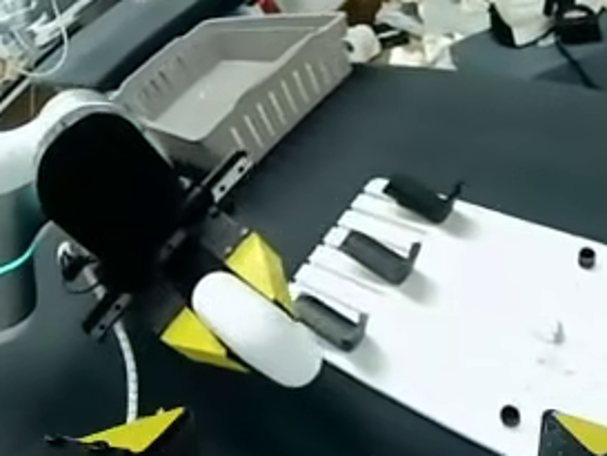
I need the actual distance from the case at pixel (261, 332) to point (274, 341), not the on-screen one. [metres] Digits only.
0.006

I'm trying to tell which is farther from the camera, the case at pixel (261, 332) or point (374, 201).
point (374, 201)

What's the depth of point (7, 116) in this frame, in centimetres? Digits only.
248.1

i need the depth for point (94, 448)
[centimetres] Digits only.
7.5

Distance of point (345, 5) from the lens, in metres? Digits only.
1.604

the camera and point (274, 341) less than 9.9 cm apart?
no

